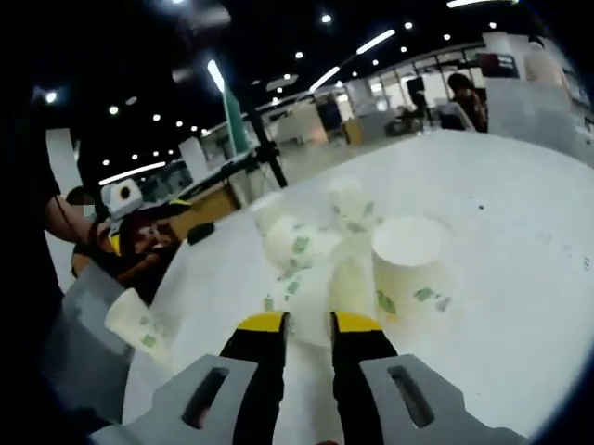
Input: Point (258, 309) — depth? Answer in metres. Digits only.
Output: 0.213
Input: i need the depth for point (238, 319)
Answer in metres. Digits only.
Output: 0.207
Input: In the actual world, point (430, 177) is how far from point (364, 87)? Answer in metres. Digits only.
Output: 5.862
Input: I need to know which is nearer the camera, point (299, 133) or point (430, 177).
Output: point (430, 177)
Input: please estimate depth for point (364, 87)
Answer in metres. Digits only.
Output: 4.501
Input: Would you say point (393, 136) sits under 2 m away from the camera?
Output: no
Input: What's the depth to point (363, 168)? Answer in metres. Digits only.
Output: 0.538
